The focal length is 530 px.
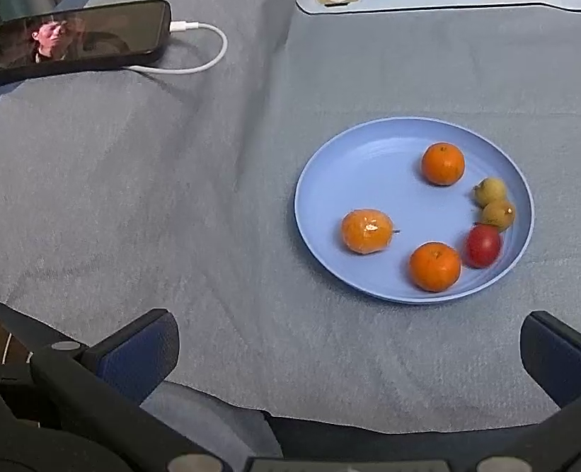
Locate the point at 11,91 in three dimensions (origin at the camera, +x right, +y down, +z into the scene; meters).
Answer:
(-0.209, -0.100, 0.339)

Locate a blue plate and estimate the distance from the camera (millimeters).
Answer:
(340, 175), 463 millimeters

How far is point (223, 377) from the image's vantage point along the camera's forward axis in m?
0.323

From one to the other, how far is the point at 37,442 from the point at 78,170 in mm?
271

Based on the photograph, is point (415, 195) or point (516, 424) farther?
point (415, 195)

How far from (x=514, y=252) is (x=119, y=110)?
12.27 inches

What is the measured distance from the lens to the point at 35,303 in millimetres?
265

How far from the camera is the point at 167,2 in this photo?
38.8cm

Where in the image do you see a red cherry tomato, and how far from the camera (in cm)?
(483, 246), 38.0 cm

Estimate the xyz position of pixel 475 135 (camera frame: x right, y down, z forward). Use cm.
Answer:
(16.9, -9.1, 45.3)

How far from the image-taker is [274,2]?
52.8cm

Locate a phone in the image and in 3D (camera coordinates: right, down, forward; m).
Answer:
(75, 41), at (-0.169, -0.144, 0.360)

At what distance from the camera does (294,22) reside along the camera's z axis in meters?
0.639

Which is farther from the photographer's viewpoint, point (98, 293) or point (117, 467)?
point (98, 293)

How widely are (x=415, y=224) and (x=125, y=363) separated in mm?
347

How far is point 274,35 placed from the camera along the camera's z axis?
1.807ft

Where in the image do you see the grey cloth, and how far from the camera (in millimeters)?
[121,197], 318 millimeters

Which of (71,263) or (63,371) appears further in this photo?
(71,263)

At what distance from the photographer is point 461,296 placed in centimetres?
36.0

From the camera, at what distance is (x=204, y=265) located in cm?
36.1

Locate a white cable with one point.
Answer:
[223,47]

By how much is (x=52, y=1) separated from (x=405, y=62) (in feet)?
2.287
